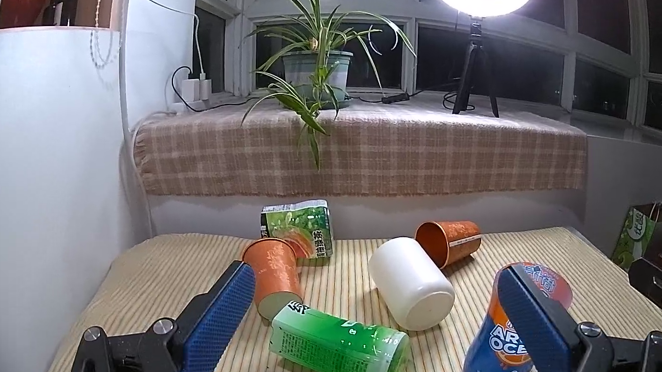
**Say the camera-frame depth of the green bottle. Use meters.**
0.195 meters.

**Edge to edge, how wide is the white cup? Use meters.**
0.067 meters.

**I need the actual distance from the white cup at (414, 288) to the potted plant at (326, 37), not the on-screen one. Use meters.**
0.436 meters.

